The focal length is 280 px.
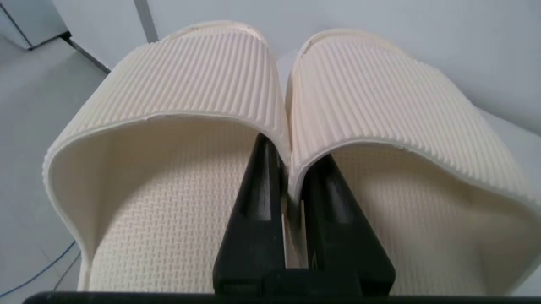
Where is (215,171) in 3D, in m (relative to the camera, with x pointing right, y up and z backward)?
(-0.040, -0.015, -0.208)

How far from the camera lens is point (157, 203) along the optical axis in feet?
0.688

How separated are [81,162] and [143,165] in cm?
4.2

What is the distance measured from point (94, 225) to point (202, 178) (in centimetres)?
8.6

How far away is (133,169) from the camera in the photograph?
8.75 inches

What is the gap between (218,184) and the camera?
211mm

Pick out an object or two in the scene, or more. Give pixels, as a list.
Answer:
- slippers (203, 93)

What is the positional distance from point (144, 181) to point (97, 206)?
38 mm

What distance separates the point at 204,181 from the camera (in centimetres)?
21.2

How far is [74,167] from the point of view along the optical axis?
18.9cm

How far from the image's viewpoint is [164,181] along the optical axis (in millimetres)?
218

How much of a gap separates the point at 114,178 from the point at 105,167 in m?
0.012

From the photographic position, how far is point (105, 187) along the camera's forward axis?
0.715 ft

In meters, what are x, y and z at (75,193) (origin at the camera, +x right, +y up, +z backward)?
(-0.136, -0.030, -0.194)

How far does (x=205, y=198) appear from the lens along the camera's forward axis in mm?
209
